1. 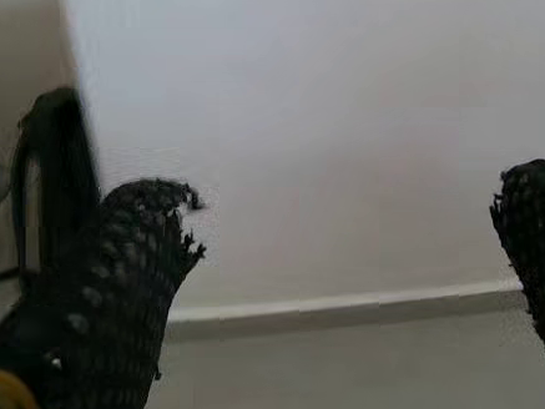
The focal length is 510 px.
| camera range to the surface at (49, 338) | 129mm |
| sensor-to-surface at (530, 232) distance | 89mm |
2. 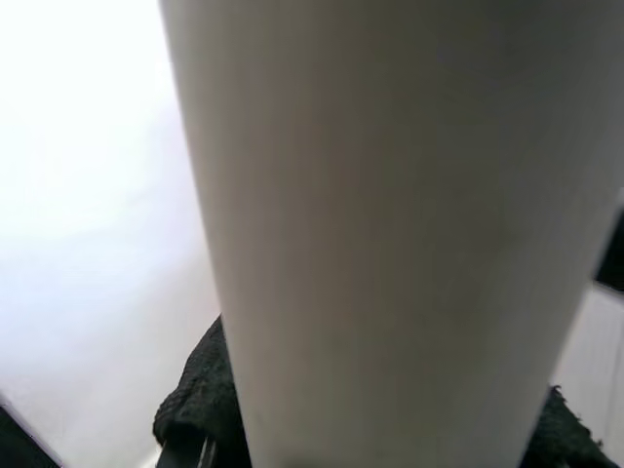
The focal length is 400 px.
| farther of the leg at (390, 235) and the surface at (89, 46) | The surface at (89, 46) |
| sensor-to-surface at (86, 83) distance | 475mm |
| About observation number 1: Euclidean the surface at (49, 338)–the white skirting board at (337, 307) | 864mm |
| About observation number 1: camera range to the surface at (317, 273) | 887mm |
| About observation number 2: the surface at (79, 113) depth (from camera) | 479mm |
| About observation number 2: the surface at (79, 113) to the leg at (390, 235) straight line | 542mm |
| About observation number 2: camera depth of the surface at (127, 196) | 555mm |
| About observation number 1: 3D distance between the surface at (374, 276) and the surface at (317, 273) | 109mm |
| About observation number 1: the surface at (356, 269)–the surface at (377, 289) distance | 78mm |
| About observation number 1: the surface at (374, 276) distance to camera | 914mm |
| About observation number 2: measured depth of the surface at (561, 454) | 61mm |
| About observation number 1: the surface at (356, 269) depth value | 897mm |
